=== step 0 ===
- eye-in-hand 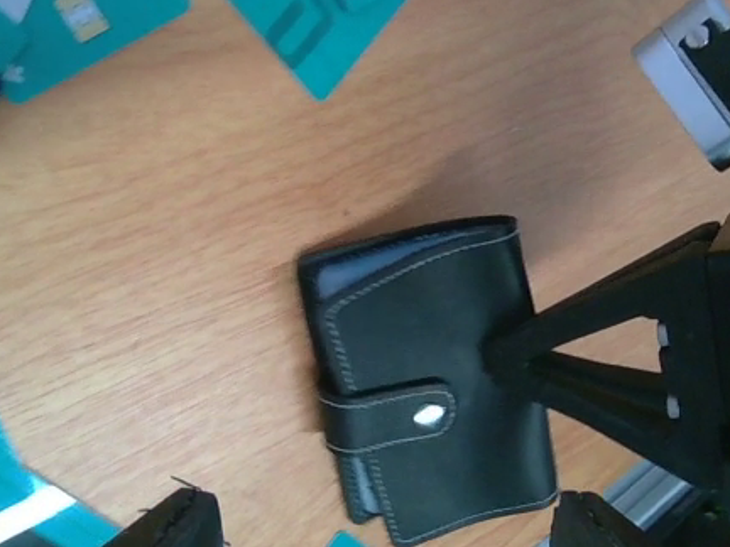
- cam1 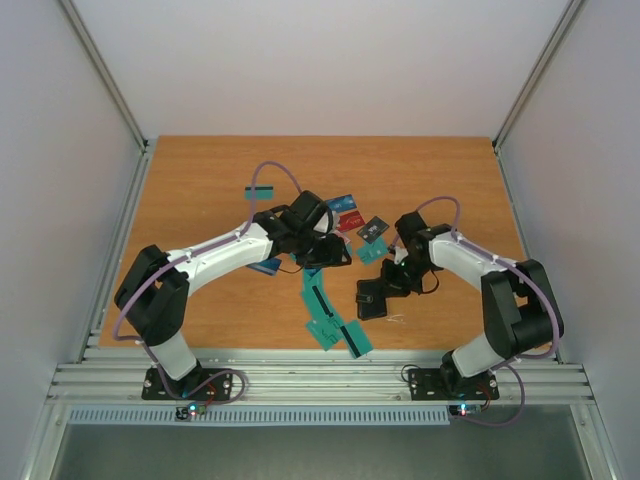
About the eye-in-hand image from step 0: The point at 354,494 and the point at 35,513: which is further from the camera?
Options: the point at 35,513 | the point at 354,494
the point at 354,494
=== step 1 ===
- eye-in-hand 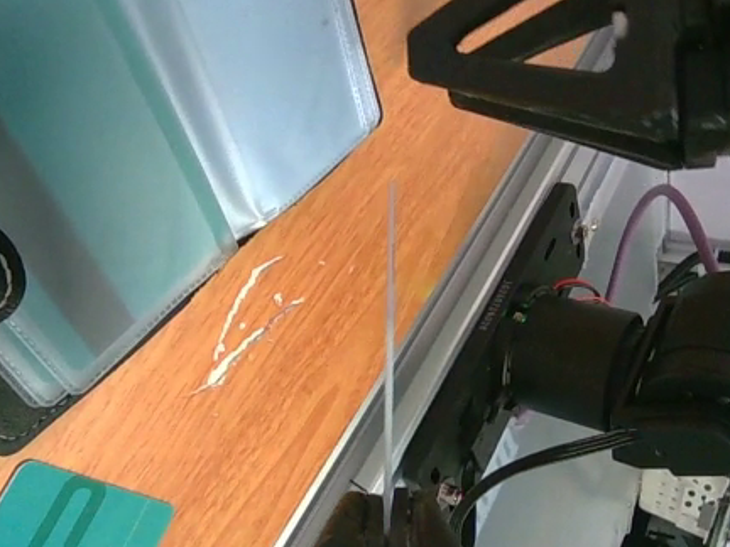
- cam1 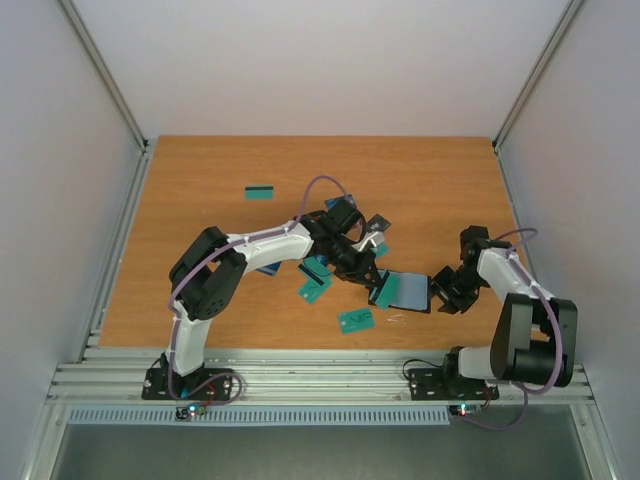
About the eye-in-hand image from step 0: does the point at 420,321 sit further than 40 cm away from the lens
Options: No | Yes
No
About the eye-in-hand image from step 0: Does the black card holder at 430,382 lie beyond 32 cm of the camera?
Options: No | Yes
No
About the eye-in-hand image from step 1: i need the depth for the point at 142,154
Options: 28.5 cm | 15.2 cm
15.2 cm
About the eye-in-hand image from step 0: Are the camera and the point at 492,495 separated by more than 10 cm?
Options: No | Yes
Yes
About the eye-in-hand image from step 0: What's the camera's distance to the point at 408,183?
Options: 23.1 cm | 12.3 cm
23.1 cm
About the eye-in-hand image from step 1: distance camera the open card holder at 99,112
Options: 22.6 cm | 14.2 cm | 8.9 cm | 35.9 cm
14.2 cm
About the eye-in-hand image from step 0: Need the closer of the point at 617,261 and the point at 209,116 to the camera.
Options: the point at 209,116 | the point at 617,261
the point at 209,116
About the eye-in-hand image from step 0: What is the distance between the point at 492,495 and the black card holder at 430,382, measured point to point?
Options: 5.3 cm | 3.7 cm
5.3 cm
